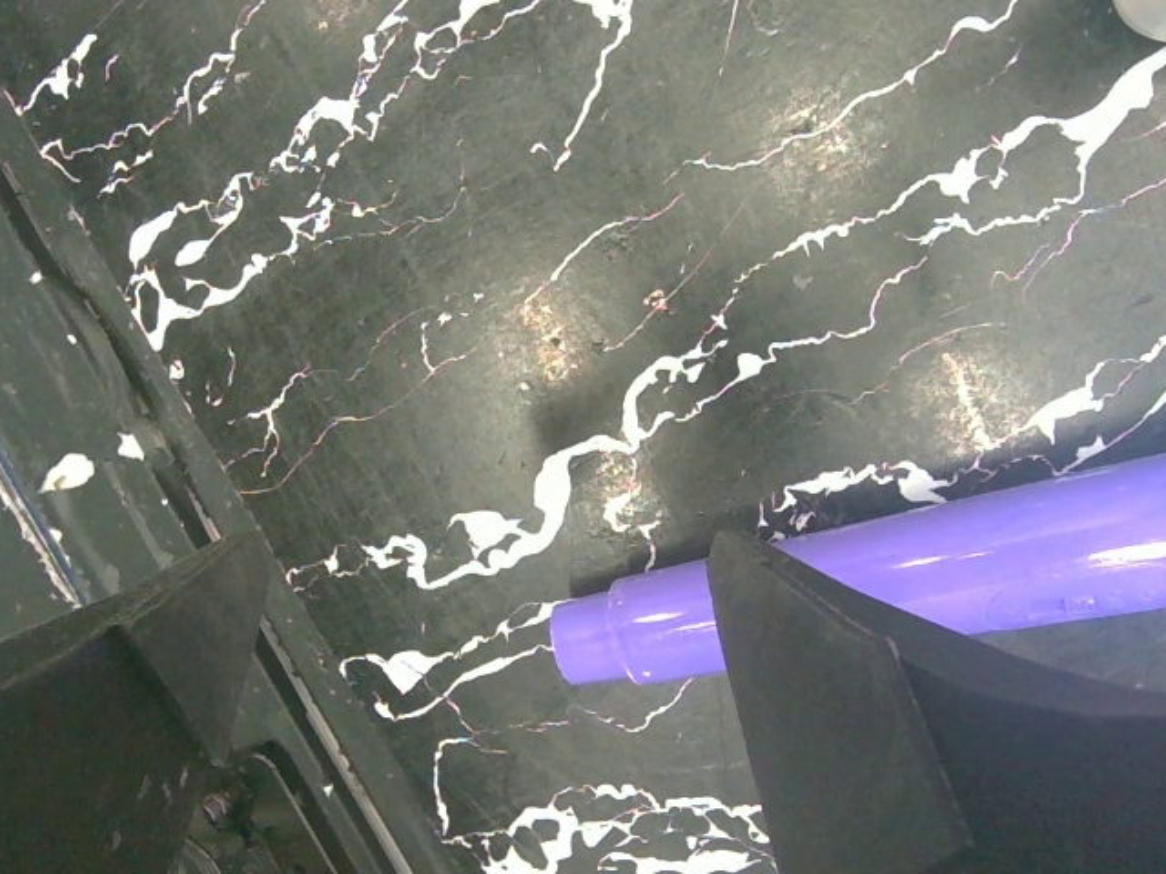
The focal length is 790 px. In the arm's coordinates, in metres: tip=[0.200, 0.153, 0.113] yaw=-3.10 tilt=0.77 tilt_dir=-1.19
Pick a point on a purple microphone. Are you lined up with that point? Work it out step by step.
Purple microphone: at (1135, 536)
Going straight down, the gripper lands at: (586, 456)
Gap right in the picture ≈ 0.131 m
Gap up in the picture ≈ -0.006 m
Picture right, in the arm's axes = (cos(yaw), sin(yaw)) = (cos(-3.10), sin(-3.10)) = (-0.999, -0.042)
Picture up, in the arm's axes = (-sin(yaw), cos(yaw)) = (0.042, -0.999)
Move = gap right · picture right + gap up · picture up = 0.131 · (-0.999, -0.042) + (-0.006) · (0.042, -0.999) = (-0.131, 0.000) m
Target = tip + move = (0.200, 0.153) + (-0.131, 0.000) = (0.069, 0.153) m
Distance to move = √((-0.131)² + 0.000²) = 0.131 m
Lined up (within 0.02 m)? 0.131 ≥ 0.02, so no
